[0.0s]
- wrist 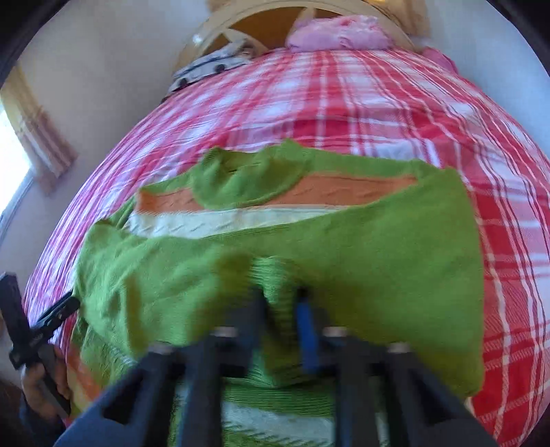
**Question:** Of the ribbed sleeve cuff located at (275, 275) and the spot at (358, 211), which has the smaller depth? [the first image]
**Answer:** ribbed sleeve cuff located at (275, 275)

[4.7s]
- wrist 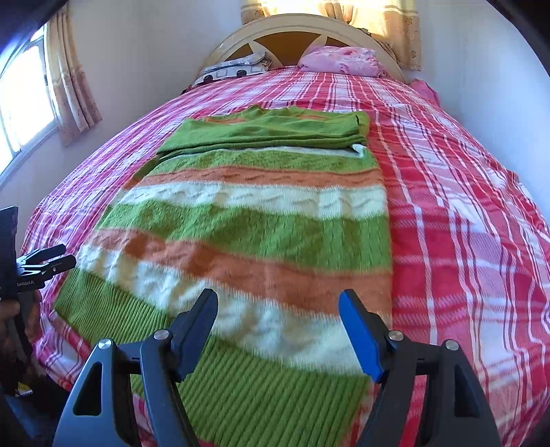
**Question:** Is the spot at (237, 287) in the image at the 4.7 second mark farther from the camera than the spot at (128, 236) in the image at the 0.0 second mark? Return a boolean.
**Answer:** false

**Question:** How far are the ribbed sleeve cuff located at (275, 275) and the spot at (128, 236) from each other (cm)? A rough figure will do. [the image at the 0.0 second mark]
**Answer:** 21

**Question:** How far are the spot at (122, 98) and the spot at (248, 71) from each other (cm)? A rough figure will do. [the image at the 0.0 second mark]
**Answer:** 157

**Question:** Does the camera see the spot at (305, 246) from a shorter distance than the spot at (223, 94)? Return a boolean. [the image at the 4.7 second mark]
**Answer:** true

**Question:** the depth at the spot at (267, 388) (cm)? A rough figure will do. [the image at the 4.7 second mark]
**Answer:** 11

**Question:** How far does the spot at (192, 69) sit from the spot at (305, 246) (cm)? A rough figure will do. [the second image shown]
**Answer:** 230

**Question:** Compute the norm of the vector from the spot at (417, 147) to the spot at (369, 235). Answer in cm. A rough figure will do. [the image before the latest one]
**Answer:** 13

